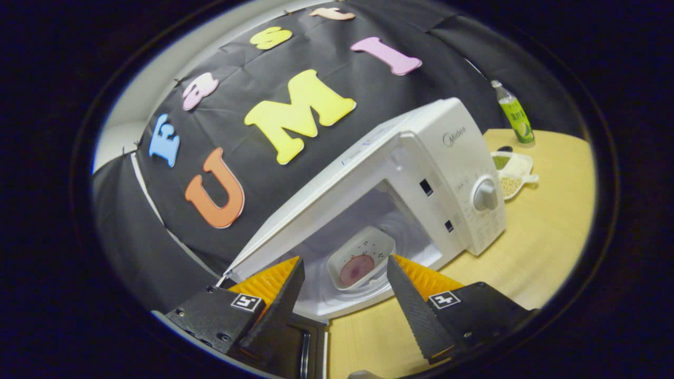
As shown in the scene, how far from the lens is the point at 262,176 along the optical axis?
1.879 ft

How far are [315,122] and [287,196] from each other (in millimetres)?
319

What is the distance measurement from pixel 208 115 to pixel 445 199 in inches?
34.37

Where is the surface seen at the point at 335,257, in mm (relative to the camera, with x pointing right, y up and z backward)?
(-10, -181, -395)

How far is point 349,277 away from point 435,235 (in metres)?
0.217

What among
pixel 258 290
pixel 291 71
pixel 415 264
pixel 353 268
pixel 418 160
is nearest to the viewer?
pixel 258 290

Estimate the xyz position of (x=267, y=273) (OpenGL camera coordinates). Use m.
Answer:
(-0.054, -0.068, -0.105)

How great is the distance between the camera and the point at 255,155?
0.552 m

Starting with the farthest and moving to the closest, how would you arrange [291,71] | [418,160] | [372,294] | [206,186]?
[206,186]
[291,71]
[372,294]
[418,160]

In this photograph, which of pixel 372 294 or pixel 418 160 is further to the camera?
pixel 372 294

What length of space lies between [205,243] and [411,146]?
944mm

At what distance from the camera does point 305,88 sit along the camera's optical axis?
1.663 ft

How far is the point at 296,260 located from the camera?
0.135m

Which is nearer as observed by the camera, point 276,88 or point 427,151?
point 427,151

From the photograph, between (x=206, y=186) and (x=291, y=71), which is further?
(x=206, y=186)

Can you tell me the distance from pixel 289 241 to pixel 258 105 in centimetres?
62.2

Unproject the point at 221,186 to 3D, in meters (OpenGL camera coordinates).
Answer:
(-0.477, 0.037, -0.558)

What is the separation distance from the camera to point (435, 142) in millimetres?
132

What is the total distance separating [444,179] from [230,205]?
2.291 ft

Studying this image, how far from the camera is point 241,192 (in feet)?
1.864

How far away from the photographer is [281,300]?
78 millimetres

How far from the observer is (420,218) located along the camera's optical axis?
7.65 inches

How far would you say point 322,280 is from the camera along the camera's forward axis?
0.348m
